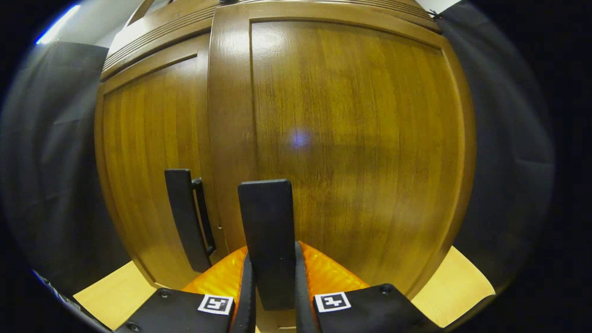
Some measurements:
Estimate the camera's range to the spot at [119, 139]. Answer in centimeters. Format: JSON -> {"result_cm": 18.6}
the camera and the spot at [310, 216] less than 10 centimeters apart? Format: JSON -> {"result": false}
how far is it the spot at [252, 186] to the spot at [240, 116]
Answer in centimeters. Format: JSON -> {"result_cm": 8.3}
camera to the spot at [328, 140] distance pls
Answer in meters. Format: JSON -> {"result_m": 0.173}
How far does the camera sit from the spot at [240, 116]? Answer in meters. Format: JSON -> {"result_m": 0.157}
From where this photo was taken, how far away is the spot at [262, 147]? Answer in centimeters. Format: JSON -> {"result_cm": 17.3}
